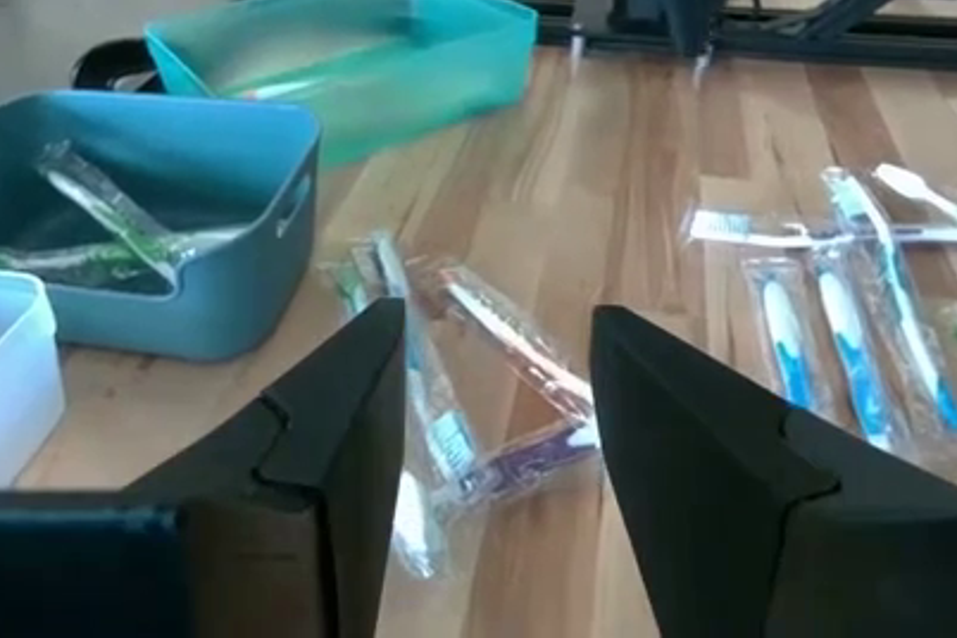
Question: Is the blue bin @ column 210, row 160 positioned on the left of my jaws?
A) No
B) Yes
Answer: B

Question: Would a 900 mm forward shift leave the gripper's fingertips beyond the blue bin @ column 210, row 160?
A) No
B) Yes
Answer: B

